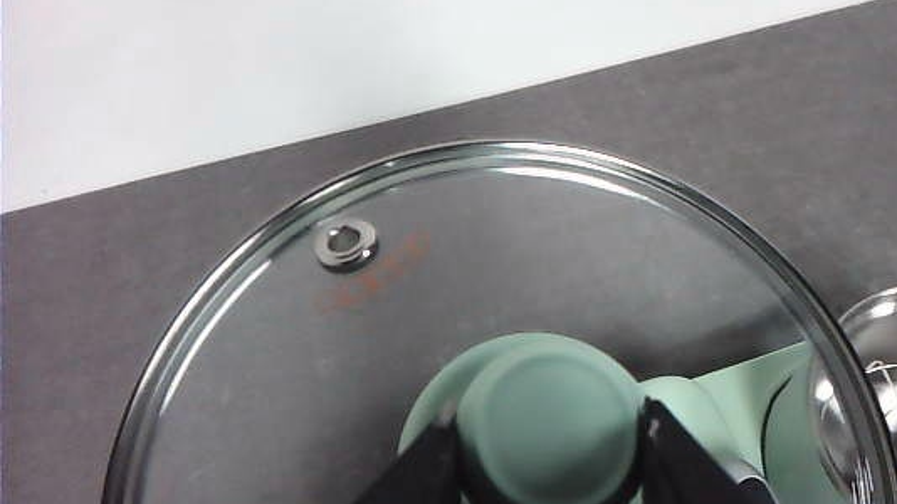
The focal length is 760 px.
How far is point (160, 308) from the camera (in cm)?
54.0
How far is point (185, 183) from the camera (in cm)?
59.8
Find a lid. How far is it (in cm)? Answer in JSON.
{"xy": [356, 315], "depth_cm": 17.9}
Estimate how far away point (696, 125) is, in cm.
65.8
